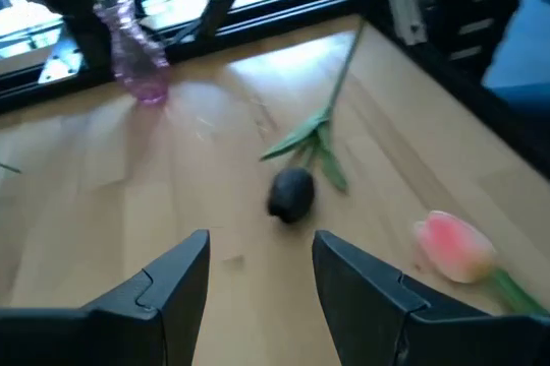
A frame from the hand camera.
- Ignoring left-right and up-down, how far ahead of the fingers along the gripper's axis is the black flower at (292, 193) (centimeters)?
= 12.8
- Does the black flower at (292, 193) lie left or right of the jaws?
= right
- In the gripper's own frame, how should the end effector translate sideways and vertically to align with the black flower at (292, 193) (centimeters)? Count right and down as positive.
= (3.2, 3.2)
